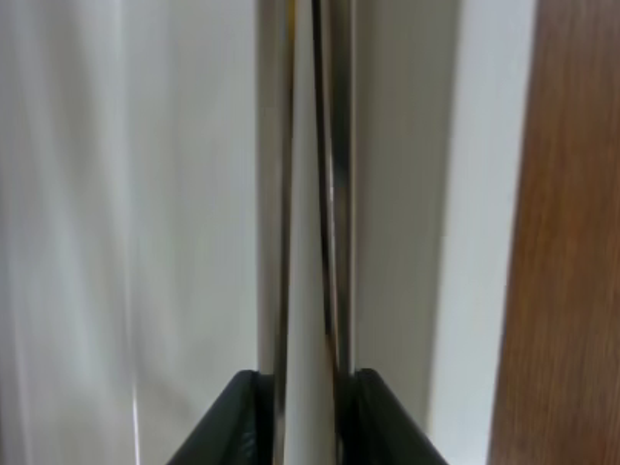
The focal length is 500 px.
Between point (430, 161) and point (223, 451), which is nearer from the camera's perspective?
point (223, 451)

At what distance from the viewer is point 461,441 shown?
0.177 m

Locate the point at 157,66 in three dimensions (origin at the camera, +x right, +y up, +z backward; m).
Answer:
(-0.044, 0.048, -0.144)

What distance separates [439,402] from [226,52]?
0.134 m

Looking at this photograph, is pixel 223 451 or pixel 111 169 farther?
pixel 111 169

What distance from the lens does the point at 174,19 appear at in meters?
0.141

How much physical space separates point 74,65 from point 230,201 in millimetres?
60

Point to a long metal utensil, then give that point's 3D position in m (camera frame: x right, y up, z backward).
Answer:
(324,172), at (0.005, 0.018, -0.153)

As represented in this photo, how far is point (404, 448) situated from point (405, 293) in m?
0.100

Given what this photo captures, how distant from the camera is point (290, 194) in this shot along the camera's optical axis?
0.505 ft

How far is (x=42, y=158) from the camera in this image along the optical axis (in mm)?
148

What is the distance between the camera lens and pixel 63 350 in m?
0.162

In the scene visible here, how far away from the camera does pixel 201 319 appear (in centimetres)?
16.2

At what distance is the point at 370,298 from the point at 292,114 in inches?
2.50

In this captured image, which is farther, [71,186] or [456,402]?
[456,402]

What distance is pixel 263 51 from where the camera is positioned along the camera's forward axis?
145mm

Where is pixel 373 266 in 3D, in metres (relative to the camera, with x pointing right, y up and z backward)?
(0.020, -0.011, -0.160)

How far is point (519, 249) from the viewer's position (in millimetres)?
164
